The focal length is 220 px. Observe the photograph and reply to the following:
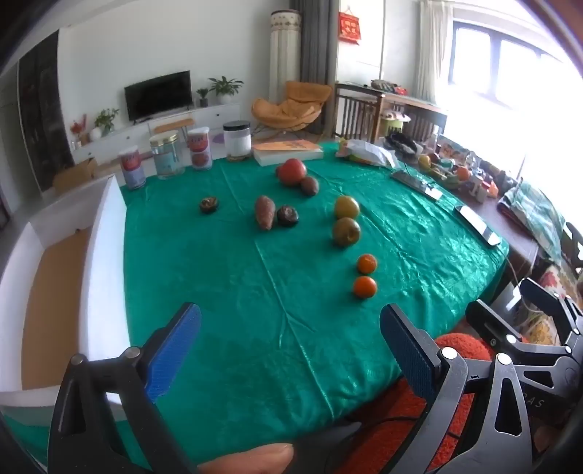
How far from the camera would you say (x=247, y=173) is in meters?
0.58

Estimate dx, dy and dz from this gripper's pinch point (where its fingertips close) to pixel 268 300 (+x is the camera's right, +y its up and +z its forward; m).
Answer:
(-0.027, -0.046, 0.165)

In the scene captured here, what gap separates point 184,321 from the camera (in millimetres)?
89

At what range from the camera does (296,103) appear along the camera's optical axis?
6.820 ft

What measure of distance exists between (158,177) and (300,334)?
1.963 ft

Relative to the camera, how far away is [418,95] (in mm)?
2430

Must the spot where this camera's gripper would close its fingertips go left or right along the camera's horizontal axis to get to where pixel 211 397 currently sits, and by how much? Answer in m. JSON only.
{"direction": "left", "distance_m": 0.084}

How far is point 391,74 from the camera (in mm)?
2252

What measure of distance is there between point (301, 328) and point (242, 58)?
318.1 centimetres

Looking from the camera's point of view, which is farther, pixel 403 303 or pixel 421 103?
pixel 421 103

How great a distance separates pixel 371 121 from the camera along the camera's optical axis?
1886 mm

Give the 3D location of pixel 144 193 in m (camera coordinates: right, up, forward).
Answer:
(-0.393, 0.131, 0.510)

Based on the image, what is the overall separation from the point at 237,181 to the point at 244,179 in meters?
0.02

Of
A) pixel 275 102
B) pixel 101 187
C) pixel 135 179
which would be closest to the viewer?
pixel 101 187

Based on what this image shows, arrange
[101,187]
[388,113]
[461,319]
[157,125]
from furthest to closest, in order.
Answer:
[157,125] > [388,113] > [101,187] > [461,319]

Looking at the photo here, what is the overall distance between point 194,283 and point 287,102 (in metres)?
2.42

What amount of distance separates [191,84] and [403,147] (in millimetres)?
2633

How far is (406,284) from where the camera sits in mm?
315

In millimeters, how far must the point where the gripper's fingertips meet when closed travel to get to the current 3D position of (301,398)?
152

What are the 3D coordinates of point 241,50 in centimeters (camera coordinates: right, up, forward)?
(-60.9, 247.4, 207.6)

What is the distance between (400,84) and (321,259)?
3477 millimetres

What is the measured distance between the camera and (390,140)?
2.980ft

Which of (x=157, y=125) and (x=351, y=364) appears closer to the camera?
(x=351, y=364)

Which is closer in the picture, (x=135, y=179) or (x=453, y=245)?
(x=453, y=245)

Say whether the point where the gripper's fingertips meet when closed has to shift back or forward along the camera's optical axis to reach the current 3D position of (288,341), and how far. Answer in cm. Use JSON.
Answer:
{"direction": "forward", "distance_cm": 12.1}

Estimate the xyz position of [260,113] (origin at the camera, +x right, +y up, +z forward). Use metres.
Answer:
(-0.266, 1.209, 1.874)

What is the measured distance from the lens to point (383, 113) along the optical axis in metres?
1.74
